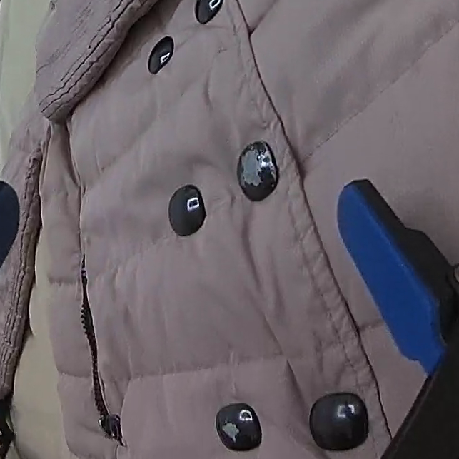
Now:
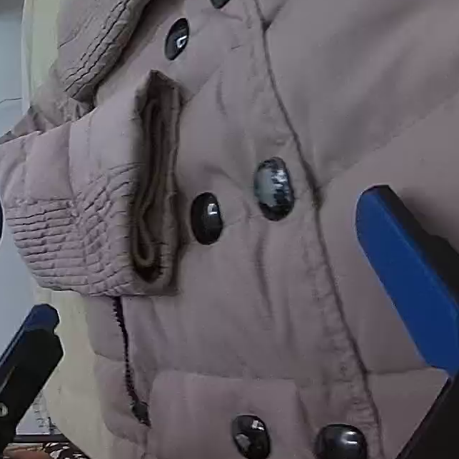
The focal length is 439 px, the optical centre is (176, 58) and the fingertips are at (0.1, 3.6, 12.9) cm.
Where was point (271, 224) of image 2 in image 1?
[255, 204]
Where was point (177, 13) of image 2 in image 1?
[161, 32]
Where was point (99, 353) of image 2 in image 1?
[63, 371]
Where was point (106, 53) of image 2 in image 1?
[89, 71]
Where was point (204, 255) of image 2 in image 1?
[186, 245]
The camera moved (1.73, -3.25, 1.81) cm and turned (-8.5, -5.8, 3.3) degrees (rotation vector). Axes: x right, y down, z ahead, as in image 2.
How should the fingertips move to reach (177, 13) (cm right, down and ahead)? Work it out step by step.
Match in image 1: (161, 32)
Lens distortion: small
Without the rotation = (161, 32) rotated by (8.5, 5.8, -3.3) degrees = (202, -35)
Shift in y = -35 − 13 = -48 px
Pixels from centre = -35 − 58 = -93 px
Depth = (focal length × move down − pixels from centre × move ahead) ÷ shift = (439 × (-3.25) − (-93) × 1.81) ÷ (-48) = (-1426.75 − (-168.33)) ÷ (-48) = -1258.42 ÷ (-48) = 26.2 cm
Right of the camera = (x − centre x) × depth ÷ focal length = (177 − 176) × 26.2 ÷ 439 = 0.1 cm
Down from the camera = (y − centre y) × depth ÷ focal length = (13 − 58) × 26.2 ÷ 439 = -2.7 cm
Offset = (right, down, depth) − fingertips = (0.1, -2.7, 26.2) − (0.1, 3.6, 12.9) = (0.0, -6.3, 13.3) cm
Would closing now pinch that exact spot? no
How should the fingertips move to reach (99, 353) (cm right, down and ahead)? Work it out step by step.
Match in image 1: (63, 371)
Lens distortion: too large to triangulate
Depth by eye ≈ 28.3 cm
Right of the camera ≈ -6.0 cm
Down from the camera ≈ 23.1 cm
Offset = (right, down, depth) − fingertips = (-6.0, 23.1, 28.3) − (0.1, 3.6, 12.9) = (-6.1, 19.5, 15.4) cm
Would closing now pinch that exact spot? no
